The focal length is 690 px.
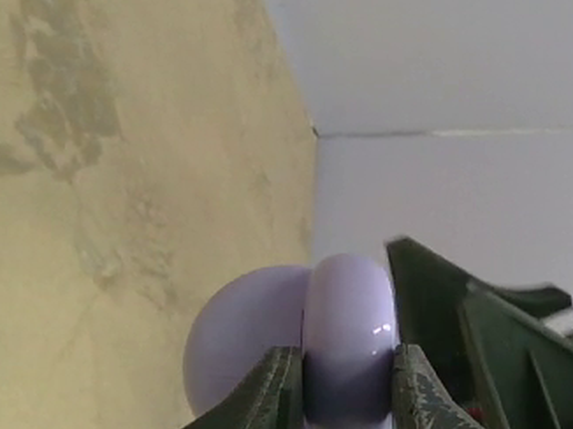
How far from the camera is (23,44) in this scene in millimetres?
317

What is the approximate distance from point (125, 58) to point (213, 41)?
15.4 centimetres

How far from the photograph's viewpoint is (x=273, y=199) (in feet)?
2.323

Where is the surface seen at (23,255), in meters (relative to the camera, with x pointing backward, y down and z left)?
(-0.311, 0.018, 0.112)

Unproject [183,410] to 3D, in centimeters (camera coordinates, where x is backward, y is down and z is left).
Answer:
(-46.9, 13.2, 6.8)

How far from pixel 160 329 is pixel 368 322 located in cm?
31.8

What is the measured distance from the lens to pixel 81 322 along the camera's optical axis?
35.4cm

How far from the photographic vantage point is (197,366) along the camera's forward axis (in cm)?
16.4

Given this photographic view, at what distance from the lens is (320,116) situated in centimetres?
92.7

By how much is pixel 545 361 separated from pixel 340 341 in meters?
0.163

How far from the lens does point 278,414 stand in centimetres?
10.8

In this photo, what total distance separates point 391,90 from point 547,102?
0.672 feet

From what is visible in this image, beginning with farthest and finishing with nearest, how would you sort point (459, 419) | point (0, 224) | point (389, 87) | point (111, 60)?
1. point (389, 87)
2. point (111, 60)
3. point (0, 224)
4. point (459, 419)

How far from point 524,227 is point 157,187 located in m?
0.565

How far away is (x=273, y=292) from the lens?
0.546 ft

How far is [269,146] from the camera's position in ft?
2.291

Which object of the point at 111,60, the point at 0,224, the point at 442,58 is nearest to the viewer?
the point at 0,224

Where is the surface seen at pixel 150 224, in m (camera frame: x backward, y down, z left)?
(-0.431, 0.006, 0.081)

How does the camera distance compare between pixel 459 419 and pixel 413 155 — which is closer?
pixel 459 419

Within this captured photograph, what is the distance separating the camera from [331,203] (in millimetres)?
928

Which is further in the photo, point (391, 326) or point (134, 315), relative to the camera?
point (134, 315)

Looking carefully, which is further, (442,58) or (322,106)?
(322,106)

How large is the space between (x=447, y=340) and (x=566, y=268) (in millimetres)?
551
